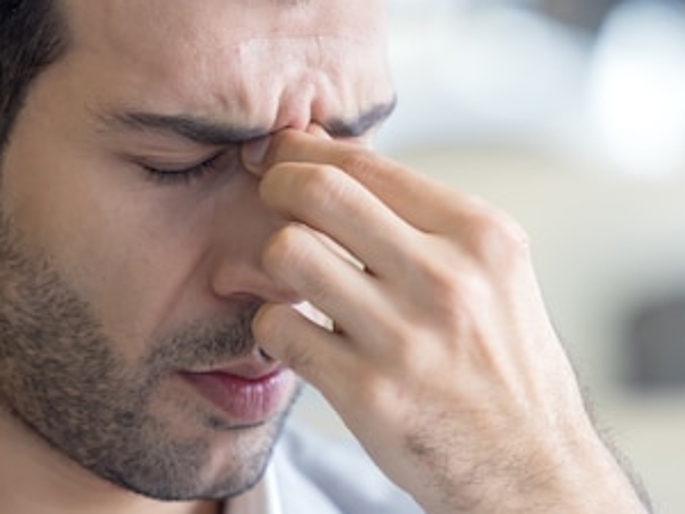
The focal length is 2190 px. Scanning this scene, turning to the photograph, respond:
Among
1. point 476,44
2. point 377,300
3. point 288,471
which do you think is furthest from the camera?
point 476,44

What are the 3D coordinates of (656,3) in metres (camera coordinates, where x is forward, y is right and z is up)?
(5.13, 0.74, 0.60)

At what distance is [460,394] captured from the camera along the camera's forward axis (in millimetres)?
1170

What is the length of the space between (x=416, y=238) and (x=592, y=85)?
13.2 ft

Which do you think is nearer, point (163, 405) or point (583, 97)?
point (163, 405)

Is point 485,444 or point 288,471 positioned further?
point 288,471

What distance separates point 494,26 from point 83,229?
12.5 ft

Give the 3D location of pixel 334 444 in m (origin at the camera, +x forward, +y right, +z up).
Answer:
(1.55, -0.01, -0.13)

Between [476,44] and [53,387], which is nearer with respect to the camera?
[53,387]

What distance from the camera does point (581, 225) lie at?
11.8 ft

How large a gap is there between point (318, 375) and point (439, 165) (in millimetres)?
2590

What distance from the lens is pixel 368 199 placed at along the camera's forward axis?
1.18 m

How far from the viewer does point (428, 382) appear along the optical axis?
1.17 meters

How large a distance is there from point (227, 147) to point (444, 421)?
21cm

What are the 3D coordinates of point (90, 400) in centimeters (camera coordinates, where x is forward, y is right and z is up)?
(130, -15, -8)

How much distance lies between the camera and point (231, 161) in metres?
1.27

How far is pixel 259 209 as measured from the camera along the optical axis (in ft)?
4.14

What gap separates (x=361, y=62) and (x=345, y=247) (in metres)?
0.14

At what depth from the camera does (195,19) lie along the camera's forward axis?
4.06ft

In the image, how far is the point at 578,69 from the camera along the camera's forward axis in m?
5.11

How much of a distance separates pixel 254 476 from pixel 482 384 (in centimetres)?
19

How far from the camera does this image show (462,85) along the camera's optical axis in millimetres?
4768

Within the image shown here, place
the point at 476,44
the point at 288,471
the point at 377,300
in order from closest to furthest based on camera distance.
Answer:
the point at 377,300
the point at 288,471
the point at 476,44
